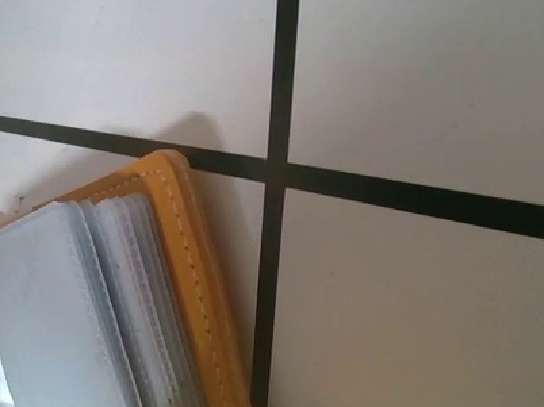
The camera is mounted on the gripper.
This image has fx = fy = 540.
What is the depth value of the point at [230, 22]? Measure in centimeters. approx. 8.7 centimeters
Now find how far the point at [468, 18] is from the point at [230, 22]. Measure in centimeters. approx. 3.7 centimeters
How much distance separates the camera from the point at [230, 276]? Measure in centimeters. approx. 9.6 centimeters
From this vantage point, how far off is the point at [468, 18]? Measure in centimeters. approx. 6.8 centimeters
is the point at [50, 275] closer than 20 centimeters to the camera yes
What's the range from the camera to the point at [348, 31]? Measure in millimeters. approx. 76 millimeters
